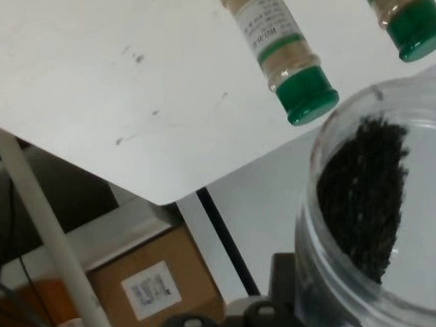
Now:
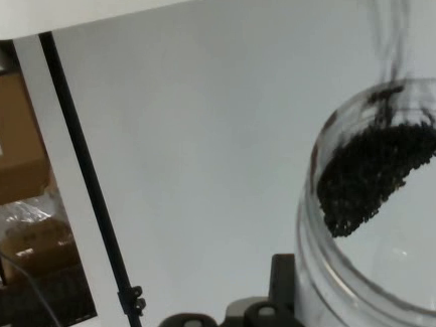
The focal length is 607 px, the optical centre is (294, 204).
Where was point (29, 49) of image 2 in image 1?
[190, 206]
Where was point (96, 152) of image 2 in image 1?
[259, 280]
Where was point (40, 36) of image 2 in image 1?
[197, 193]
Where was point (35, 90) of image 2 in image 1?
[200, 237]
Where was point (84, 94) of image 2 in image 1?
[240, 231]
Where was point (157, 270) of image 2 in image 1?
out of view
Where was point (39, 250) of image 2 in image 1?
out of view
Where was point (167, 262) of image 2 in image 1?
out of view
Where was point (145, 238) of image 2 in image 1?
out of view
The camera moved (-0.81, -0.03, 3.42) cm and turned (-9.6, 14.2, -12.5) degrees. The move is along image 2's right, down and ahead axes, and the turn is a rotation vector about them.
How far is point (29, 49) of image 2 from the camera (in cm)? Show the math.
In image 1: (190, 206)
Lens distortion: small
With the camera's turn undone = (190, 206) rotated by (9.6, -14.2, 12.5) degrees = (36, 57)
Parallax in y = 57 - 49 = 8 px, too small to triangulate
Estimated depth: about 100.8 cm
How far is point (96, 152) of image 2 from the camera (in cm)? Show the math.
In image 1: (259, 280)
Lens distortion: small
With the camera's turn undone = (259, 280) rotated by (9.6, -14.2, 12.5) degrees = (99, 153)
Parallax in x = 99 - 96 = 3 px, too small to triangulate
Estimated depth: about 105.1 cm
